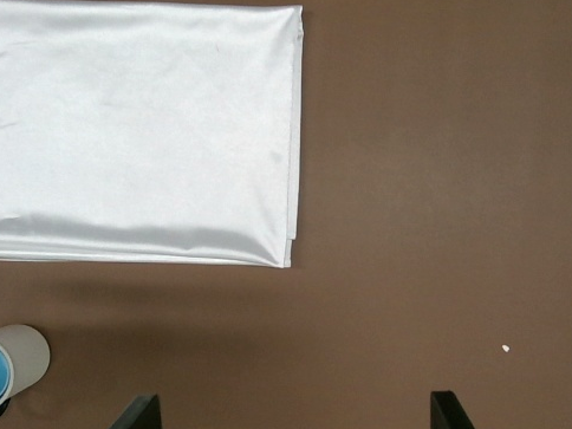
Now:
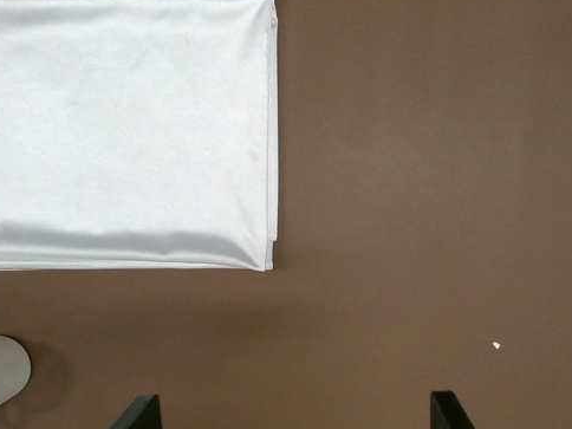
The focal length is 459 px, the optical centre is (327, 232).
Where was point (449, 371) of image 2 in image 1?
[459, 372]
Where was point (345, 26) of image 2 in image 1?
[367, 40]
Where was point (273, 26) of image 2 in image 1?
[299, 37]
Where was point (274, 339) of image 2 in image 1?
[289, 336]
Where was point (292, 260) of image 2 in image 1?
[309, 259]
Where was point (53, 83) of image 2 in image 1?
[89, 84]
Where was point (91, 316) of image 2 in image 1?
[112, 307]
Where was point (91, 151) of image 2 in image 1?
[121, 149]
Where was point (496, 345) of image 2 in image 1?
[500, 350]
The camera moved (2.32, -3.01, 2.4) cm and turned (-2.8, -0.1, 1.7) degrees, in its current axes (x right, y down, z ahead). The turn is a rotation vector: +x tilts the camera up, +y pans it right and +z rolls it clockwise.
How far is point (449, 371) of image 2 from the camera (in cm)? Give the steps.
Match in image 1: (459, 372)
Lens distortion: small
Corrected for the turn = (459, 372) rotated by (2.8, 0.1, -1.7) degrees = (462, 344)
Disparity in y = 344 - 371 = -27 px
Pixels from centre = 344 - 232 = 112 px
Depth = (focal length * move down - pixels from centre * move ahead) / disparity = (459 * (-3.01) - 112 * 2.4) / (-27) = (-1381.59 - 268.8) / (-27) = -1650.39 / (-27) = 61.1 cm
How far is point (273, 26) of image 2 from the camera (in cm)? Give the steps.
Match in image 1: (299, 37)
Lens distortion: small
Corrected for the turn = (299, 37) rotated by (2.8, 0.1, -1.7) degrees = (293, 11)
Disparity in x = 293 - 273 = 20 px
Pixels from centre = 293 - 327 = -34 px
Depth = (focal length * move right - pixels from centre * move ahead) / disparity = (459 * 2.32 - (-34) * 2.4) / 20 = (1064.88 - (-81.6)) / 20 = 1146.48 / 20 = 57.3 cm
